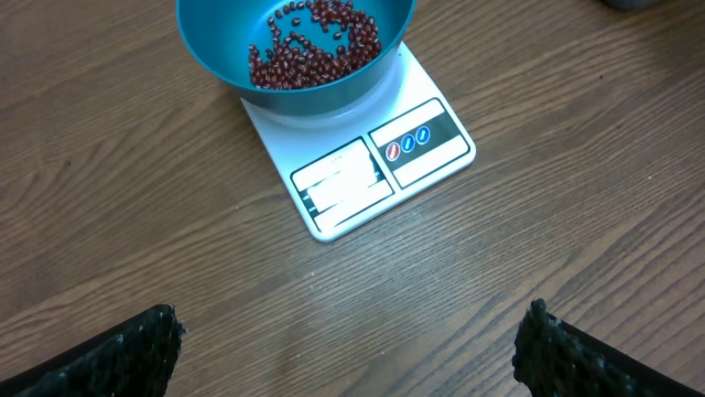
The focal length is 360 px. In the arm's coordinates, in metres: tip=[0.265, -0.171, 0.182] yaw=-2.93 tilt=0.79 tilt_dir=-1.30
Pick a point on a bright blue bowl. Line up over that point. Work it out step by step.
Bright blue bowl: at (221, 23)
Where the gripper would land: (367, 323)
Error right in the picture ~ -0.114 m
Error up in the picture ~ 0.225 m
Picture right, in the arm's axes = (cos(yaw), sin(yaw)) = (cos(-2.93), sin(-2.93)) = (-0.978, -0.210)
Picture up, in the arm's axes = (-sin(yaw), cos(yaw)) = (0.210, -0.978)
Move = error right * picture right + error up * picture up = -0.114 * (-0.978, -0.210) + 0.225 * (0.210, -0.978) = (0.159, -0.196) m
Goal = tip + move = (0.265, -0.171) + (0.159, -0.196) = (0.424, -0.367) m
Length of the move = sqrt(0.159**2 + (-0.196)**2) = 0.252 m
Lined up to begin with (within 0.02 m)? 0.252 >= 0.02, so no
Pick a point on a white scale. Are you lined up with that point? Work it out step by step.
White scale: at (360, 154)
Where the gripper would land: (367, 323)
Error right in the picture ~ -0.005 m
Error up in the picture ~ 0.130 m
Picture right, in the arm's axes = (cos(yaw), sin(yaw)) = (cos(-2.93), sin(-2.93)) = (-0.978, -0.210)
Picture up, in the arm's axes = (-sin(yaw), cos(yaw)) = (0.210, -0.978)
Move = error right * picture right + error up * picture up = -0.005 * (-0.978, -0.210) + 0.130 * (0.210, -0.978) = (0.032, -0.126) m
Goal = tip + move = (0.265, -0.171) + (0.032, -0.126) = (0.297, -0.297) m
Length of the move = sqrt(0.032**2 + (-0.126)**2) = 0.130 m
Lined up (within 0.02 m)? 0.130 >= 0.02, so no
